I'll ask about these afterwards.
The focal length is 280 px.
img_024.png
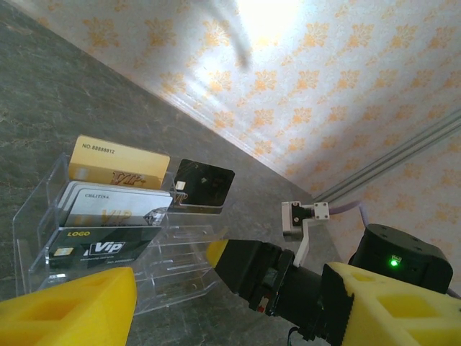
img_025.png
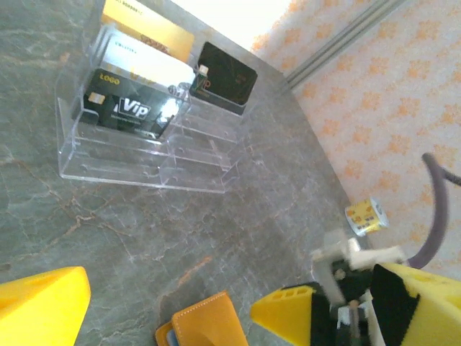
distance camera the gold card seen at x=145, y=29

Approximately 243 millimetres

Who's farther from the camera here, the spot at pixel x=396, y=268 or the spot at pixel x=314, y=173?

The spot at pixel x=314, y=173

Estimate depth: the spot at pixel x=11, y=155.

Approximately 213 millimetres

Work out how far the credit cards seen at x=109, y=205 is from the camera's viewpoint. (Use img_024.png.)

Approximately 216 millimetres

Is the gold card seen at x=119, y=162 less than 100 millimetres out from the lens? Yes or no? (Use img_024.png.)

No

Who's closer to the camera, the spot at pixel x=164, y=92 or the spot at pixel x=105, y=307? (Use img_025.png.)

The spot at pixel x=105, y=307

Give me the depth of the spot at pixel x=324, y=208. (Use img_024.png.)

Approximately 311 millimetres

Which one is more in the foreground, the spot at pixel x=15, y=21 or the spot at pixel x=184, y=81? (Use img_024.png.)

The spot at pixel x=15, y=21

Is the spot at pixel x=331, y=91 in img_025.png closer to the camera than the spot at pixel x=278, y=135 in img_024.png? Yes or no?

No

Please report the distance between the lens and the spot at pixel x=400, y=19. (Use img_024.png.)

Approximately 536 millimetres

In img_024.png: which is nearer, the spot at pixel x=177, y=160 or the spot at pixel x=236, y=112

The spot at pixel x=177, y=160

